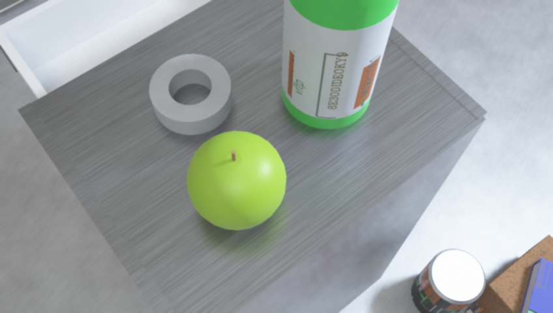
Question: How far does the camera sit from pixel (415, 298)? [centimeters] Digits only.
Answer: 80.6

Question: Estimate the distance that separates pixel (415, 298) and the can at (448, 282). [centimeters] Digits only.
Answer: 9.0

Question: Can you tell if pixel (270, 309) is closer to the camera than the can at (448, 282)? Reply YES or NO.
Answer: YES

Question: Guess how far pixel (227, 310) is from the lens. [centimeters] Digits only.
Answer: 36.5

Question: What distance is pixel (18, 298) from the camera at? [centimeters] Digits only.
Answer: 82.2

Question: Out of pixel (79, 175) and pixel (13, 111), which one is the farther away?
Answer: pixel (13, 111)

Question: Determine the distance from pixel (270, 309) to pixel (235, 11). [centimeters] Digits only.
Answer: 24.5

